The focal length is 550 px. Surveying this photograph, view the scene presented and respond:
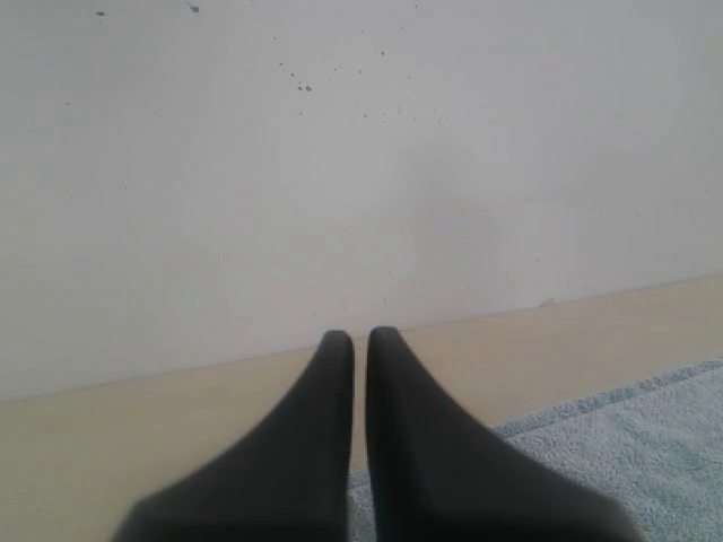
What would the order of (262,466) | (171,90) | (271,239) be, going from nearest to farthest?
(262,466)
(171,90)
(271,239)

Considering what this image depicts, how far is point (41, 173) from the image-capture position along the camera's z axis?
0.61 meters

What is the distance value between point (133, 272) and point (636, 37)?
2.162 feet

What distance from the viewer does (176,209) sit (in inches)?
25.42

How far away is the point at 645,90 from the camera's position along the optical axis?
0.69 meters

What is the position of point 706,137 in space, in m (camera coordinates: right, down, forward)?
(0.448, -0.140, 0.725)

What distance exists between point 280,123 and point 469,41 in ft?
0.78

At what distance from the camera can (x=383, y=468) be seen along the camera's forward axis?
8.8cm

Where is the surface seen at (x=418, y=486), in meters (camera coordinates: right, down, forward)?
(0.006, 0.026, 0.060)

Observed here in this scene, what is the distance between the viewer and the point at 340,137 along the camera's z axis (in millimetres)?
656

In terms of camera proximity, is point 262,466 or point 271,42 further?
point 271,42

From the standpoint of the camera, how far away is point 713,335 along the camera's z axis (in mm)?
632

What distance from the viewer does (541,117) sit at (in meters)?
0.69

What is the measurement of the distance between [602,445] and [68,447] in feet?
1.66

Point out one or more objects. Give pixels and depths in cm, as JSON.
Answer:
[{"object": "towel", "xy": [633, 453], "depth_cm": 46.0}]

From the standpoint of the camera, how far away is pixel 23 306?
25.35 inches

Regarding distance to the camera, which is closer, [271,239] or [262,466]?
[262,466]

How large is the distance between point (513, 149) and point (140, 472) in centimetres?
54.0
